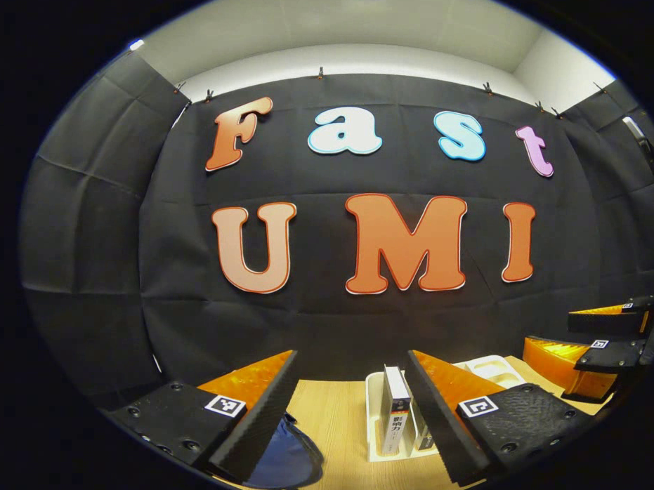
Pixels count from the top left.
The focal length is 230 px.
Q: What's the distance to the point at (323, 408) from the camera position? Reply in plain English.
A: Around 40.7 centimetres.
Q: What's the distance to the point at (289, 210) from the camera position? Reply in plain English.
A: Around 51.2 centimetres.
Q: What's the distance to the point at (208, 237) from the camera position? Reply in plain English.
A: Around 56.0 centimetres.
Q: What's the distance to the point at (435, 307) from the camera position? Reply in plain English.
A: Around 46.8 centimetres.
